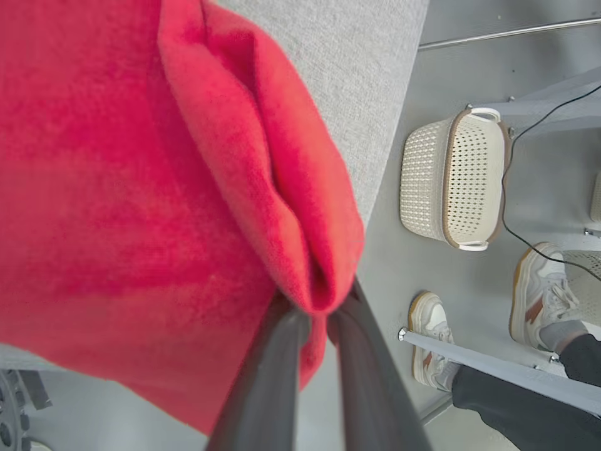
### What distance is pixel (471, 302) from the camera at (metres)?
1.096 m

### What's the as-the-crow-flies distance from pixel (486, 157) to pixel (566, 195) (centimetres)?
90.9 cm

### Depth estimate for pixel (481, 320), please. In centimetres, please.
113.9 cm

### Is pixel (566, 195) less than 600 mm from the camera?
No

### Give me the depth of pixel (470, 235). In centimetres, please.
83.0 cm

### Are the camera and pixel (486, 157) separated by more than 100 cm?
No

